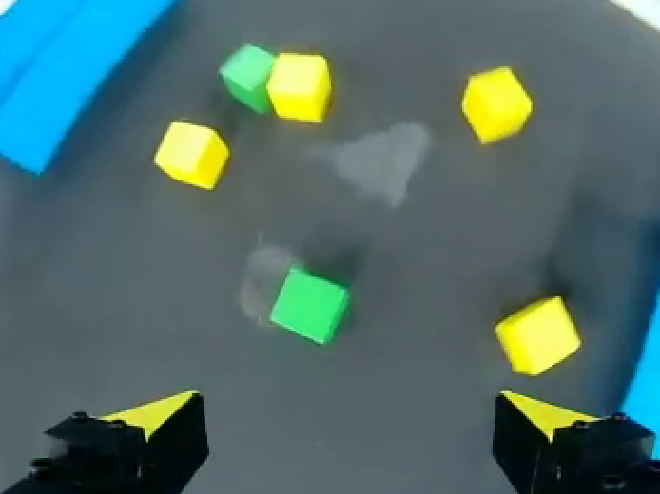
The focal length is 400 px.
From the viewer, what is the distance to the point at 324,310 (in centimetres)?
19.3

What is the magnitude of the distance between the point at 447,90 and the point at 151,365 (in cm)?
26.3

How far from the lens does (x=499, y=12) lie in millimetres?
258

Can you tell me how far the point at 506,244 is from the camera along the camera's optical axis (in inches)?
8.54

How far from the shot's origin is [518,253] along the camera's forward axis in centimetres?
21.5

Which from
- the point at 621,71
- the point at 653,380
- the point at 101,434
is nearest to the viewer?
the point at 101,434

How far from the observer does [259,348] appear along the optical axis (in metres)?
0.223

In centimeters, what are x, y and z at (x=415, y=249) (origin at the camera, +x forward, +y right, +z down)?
(22.4, 4.8, 0.2)

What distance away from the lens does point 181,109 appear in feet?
0.891

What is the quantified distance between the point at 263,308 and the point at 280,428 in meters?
0.070

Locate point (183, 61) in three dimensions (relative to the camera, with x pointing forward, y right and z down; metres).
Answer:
(0.283, -0.120, -0.148)

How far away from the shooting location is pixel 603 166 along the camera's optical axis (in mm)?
219

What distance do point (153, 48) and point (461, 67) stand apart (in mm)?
251

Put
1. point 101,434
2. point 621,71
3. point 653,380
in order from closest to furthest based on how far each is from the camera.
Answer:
point 101,434 → point 653,380 → point 621,71

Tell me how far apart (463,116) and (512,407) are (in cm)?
20.0

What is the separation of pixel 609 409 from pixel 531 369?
0.078 meters

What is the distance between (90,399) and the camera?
0.232 metres

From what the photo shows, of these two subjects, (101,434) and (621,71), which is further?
(621,71)

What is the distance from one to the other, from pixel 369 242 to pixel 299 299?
58mm

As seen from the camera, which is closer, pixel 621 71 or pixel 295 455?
pixel 295 455

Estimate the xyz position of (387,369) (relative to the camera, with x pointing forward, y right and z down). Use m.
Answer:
(0.210, 0.030, 0.067)

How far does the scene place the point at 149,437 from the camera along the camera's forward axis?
0.077 metres
